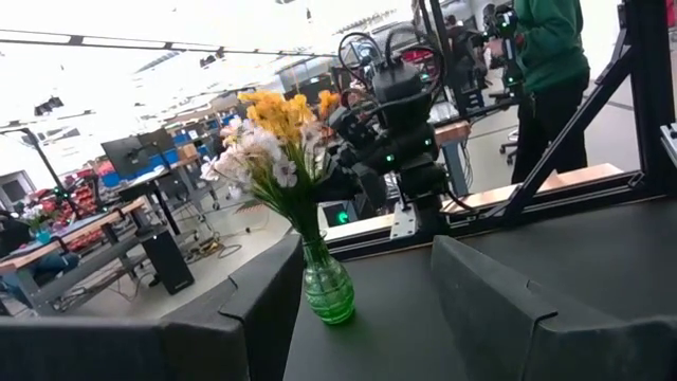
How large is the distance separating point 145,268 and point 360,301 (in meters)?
4.805

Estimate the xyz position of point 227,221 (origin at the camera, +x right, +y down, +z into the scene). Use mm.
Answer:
(-1847, 456, 5611)

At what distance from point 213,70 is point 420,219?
228.26 inches

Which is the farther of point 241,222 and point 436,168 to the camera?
point 241,222

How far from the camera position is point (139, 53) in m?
5.036

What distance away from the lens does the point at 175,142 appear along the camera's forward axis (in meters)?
5.252

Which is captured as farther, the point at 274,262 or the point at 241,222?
the point at 241,222

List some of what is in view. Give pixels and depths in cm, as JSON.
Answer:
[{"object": "person", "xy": [550, 64], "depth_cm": 148.3}]

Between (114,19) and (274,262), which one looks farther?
(114,19)

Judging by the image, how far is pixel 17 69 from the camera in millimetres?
4084

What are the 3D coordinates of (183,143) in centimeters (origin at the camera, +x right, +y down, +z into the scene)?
(-247.2, -79.2, 537.1)

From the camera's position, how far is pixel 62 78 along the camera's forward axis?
14.567ft

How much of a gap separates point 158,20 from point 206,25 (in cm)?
68.7

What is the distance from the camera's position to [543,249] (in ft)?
1.705

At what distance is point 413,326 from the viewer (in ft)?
1.532

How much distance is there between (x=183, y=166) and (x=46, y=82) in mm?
1898

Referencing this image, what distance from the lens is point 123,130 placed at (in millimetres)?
5010

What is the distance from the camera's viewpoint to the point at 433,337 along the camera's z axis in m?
0.435
